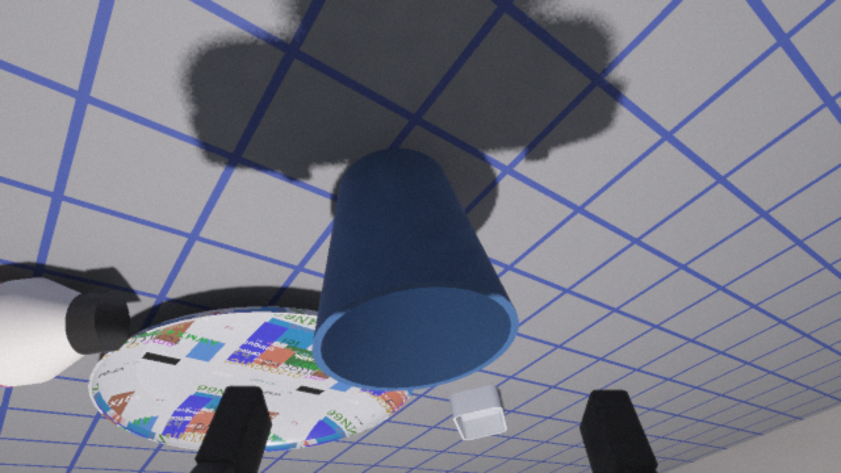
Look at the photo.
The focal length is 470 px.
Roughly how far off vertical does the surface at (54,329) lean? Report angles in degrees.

roughly 33 degrees

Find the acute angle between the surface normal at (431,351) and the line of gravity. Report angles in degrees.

roughly 82 degrees

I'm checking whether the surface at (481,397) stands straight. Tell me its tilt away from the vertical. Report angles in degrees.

roughly 0 degrees

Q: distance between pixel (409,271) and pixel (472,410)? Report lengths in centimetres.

roughly 29.1 cm

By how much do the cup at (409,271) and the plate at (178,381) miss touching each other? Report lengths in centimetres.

roughly 5.4 cm

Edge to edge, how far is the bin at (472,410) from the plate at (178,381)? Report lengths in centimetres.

roughly 5.8 cm

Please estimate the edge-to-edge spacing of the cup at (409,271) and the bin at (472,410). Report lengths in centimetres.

roughly 21.7 cm

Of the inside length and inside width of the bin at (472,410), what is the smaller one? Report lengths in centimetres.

roughly 3.9 cm

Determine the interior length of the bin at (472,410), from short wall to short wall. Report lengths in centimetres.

roughly 6.3 cm

